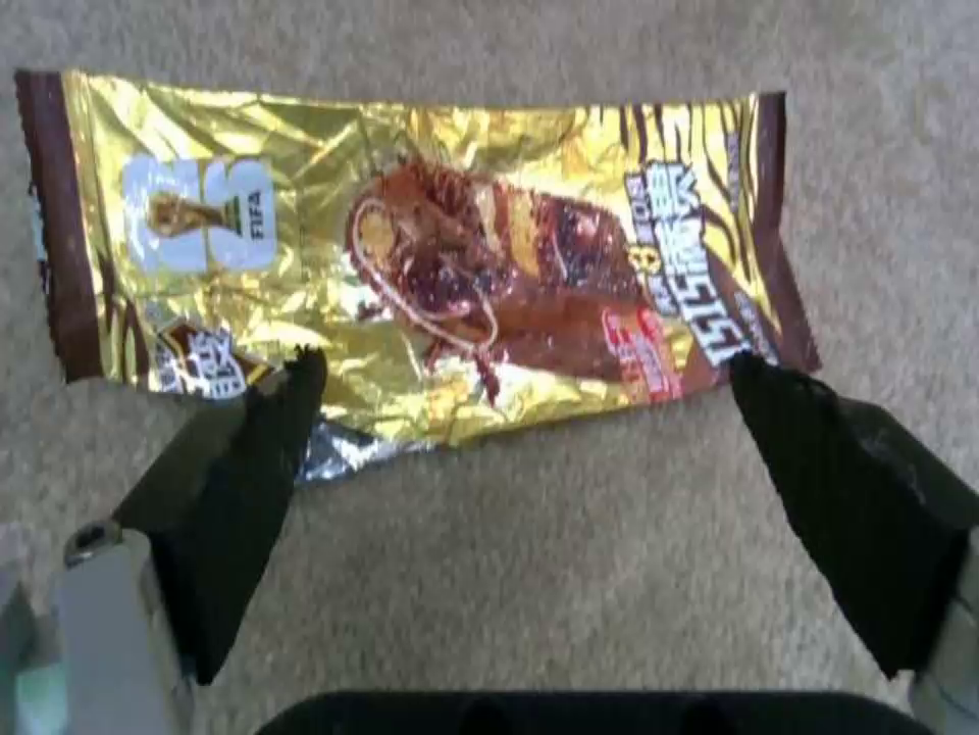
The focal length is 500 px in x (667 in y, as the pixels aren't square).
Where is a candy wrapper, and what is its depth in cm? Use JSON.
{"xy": [491, 268], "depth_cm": 14.6}
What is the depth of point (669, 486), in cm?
15.0
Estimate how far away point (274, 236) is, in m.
0.128
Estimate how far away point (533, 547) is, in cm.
13.5
